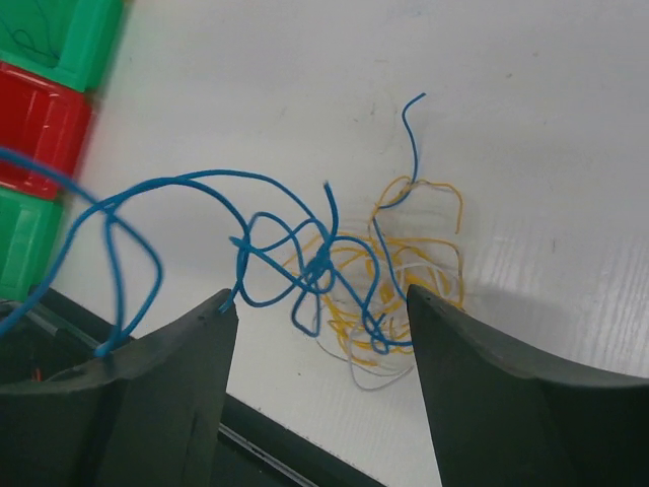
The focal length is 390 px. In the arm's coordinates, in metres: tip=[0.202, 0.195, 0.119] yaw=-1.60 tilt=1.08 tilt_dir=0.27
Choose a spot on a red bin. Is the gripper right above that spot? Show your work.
Red bin: at (62, 107)
Spot straight below the gripper: (417, 296)
Offset right in the picture ≈ -0.358 m
Offset up in the picture ≈ 0.201 m
Picture right, in the arm's axes = (cos(yaw), sin(yaw)) = (cos(-1.60), sin(-1.60)) = (-0.029, -1.000)
Picture up, in the arm's axes = (-sin(yaw), cos(yaw)) = (1.000, -0.029)
Move = offset right * picture right + offset up * picture up = -0.358 * (-0.029, -1.000) + 0.201 * (1.000, -0.029) = (0.211, 0.352) m
Target = tip + move = (0.202, 0.195) + (0.211, 0.352) = (0.413, 0.547) m
Distance to move = sqrt(0.211^2 + 0.352^2) = 0.410 m
Lined up (within 0.02 m)? 0.410 >= 0.02, so no
